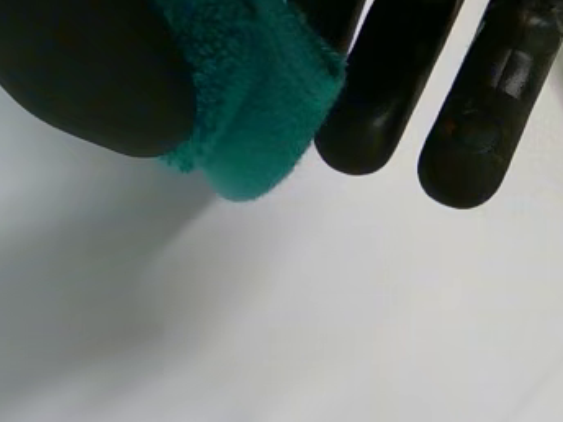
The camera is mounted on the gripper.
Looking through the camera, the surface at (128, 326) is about 29 centimeters away.
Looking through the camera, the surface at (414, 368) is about 41 centimeters away.
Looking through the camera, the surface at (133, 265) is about 30 centimeters away.
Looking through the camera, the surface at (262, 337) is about 34 centimeters away.
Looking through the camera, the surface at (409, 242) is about 45 centimeters away.
